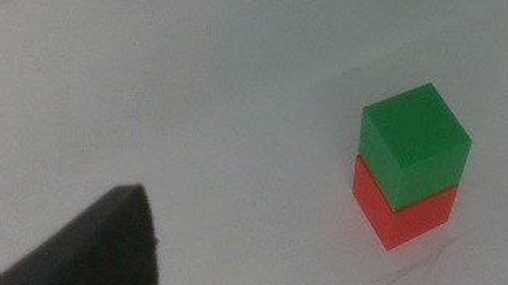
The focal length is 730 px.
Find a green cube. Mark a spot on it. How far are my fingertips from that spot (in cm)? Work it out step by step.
Where the fingertips would meet: at (383, 233), depth: about 11.9 cm
Green cube: at (415, 140), depth: about 44.0 cm
Forward = object depth - fingertip depth = 44.0 - 11.9 = 32.1 cm
Right of the fingertips: about 3.0 cm
Down from the fingertips: about 2.8 cm
Straight-line distance = sqrt(forward^2 + right^2 + down^2) = sqrt(32.1^2 + 3.0^2 + 2.8^2) = 32.4 cm
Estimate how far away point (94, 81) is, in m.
0.604
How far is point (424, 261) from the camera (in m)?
0.506
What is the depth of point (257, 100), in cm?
60.1
